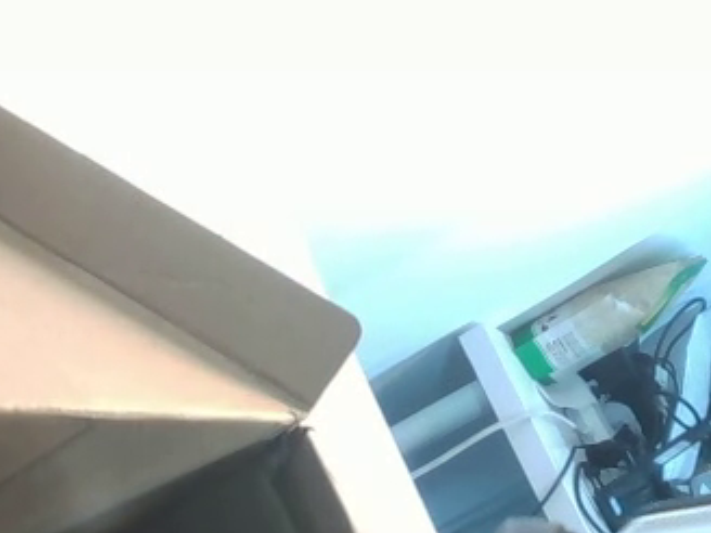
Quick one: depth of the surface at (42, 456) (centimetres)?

36.6

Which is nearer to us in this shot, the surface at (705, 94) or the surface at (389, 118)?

surface at (389, 118)

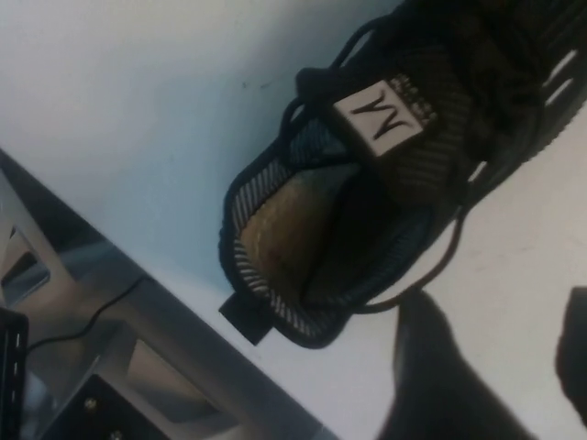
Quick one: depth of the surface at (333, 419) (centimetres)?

32.1

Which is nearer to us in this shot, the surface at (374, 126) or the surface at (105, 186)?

surface at (374, 126)

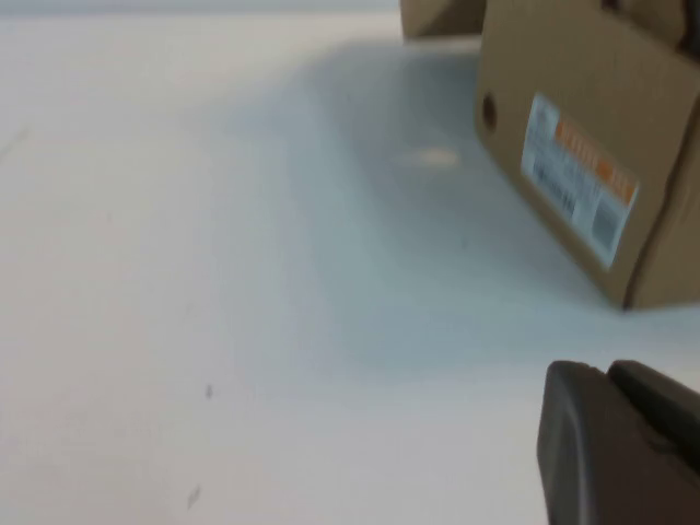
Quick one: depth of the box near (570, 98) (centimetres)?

34.1

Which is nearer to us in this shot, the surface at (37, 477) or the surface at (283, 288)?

surface at (37, 477)

